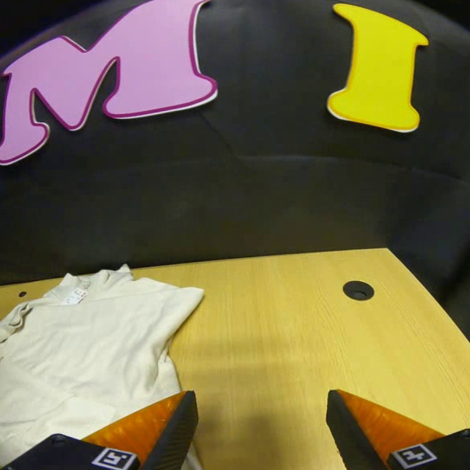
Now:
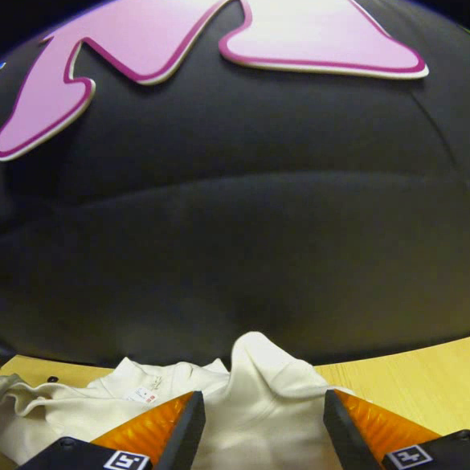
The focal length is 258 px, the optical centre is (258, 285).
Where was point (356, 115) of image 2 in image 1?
[163, 136]
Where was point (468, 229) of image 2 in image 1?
[247, 183]
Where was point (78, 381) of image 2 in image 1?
[36, 294]
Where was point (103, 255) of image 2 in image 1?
[59, 207]
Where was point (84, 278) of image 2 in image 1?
[49, 220]
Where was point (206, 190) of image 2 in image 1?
[103, 176]
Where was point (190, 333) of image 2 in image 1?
[104, 245]
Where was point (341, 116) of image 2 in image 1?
[156, 138]
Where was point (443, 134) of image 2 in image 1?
[219, 134]
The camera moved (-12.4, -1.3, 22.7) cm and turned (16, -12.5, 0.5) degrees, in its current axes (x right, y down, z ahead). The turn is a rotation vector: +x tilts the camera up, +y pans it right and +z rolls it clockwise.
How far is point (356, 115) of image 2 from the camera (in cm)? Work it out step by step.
In image 1: (163, 136)
Lens distortion: too large to triangulate
Depth by eye: about 12.5 cm
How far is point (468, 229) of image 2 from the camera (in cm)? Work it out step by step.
In image 1: (247, 183)
Lens distortion: too large to triangulate
Depth by eye: about 17.1 cm
